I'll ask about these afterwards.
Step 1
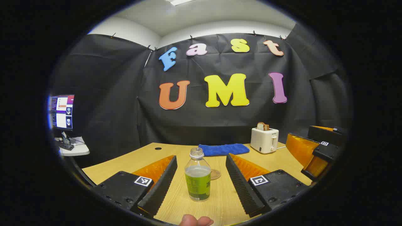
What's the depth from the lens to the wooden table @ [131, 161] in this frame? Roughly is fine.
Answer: The depth is 15 in.
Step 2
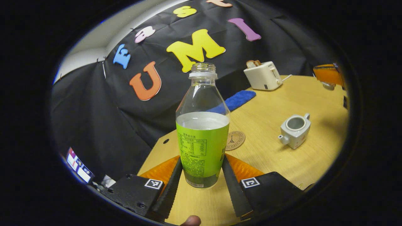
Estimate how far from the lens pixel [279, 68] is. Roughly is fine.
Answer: It's 21 in away.
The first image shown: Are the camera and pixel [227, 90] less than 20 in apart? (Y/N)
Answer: N.
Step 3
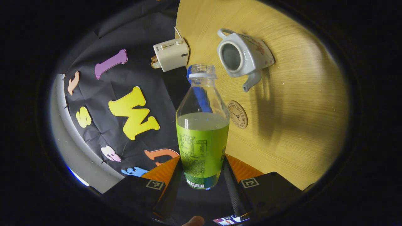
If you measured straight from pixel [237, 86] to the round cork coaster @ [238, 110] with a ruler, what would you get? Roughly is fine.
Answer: 3 in
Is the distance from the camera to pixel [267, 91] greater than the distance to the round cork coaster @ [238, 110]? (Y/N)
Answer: N.
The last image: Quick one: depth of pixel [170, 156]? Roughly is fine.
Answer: Depth: 28 in.
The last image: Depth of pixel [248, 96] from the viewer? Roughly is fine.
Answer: Roughly 8 in from the viewpoint.
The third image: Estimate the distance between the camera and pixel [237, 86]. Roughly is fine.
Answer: 9 in, roughly.
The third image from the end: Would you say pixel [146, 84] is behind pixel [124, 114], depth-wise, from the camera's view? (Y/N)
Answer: Y.
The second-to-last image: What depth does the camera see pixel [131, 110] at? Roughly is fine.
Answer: 27 in, roughly.
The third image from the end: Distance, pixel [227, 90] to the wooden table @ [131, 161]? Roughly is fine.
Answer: Close to 32 in.
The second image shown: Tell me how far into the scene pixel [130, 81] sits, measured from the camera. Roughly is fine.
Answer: Close to 25 in.
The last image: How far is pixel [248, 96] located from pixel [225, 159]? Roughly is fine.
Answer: approx 6 in
